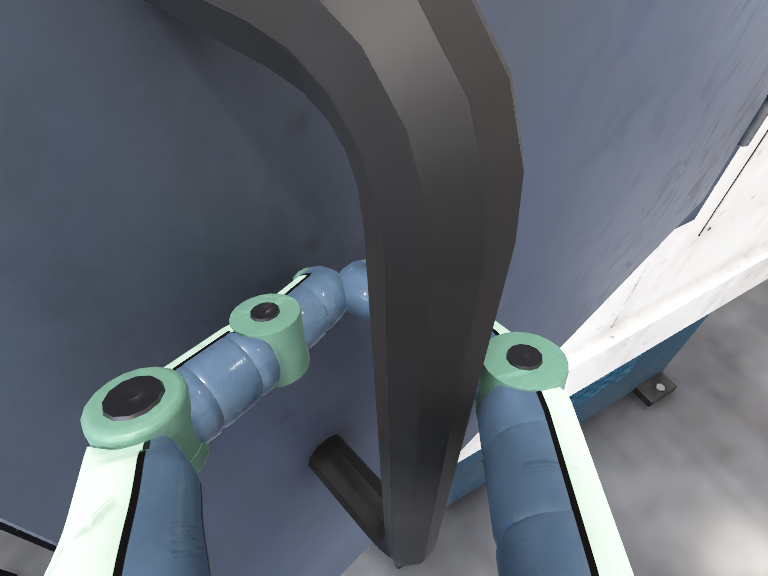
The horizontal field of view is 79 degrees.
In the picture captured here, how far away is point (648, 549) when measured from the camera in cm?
103.6

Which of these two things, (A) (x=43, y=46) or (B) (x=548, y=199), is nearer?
(A) (x=43, y=46)

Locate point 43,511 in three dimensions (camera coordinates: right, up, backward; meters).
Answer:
(-0.061, -0.040, -0.083)

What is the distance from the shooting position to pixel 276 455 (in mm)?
134

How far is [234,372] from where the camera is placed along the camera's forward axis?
0.07 metres

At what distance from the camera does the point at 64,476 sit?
8.2cm

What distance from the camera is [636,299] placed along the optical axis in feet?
2.18

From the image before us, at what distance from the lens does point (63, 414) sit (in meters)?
0.07

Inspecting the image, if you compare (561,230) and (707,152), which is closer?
(561,230)

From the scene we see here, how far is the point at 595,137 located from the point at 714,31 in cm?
9.0

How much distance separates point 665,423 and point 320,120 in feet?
4.68

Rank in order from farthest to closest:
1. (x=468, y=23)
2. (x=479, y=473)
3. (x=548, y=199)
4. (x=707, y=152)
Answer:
(x=479, y=473) > (x=707, y=152) > (x=548, y=199) > (x=468, y=23)

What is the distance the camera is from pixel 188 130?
63 mm

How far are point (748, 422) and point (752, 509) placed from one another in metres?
0.24

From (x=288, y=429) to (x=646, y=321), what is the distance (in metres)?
0.72

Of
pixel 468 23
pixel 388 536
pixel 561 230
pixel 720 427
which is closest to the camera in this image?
pixel 468 23

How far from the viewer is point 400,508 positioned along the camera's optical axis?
8.9 centimetres

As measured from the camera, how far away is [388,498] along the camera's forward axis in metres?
0.09

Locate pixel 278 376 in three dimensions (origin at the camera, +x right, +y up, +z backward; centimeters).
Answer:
(-1.6, -1.4, -7.3)

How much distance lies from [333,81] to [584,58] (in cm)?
12.7

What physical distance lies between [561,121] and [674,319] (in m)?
0.76

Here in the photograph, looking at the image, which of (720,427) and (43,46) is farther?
(720,427)

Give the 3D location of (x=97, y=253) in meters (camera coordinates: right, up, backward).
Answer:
(-0.039, 0.005, -0.064)
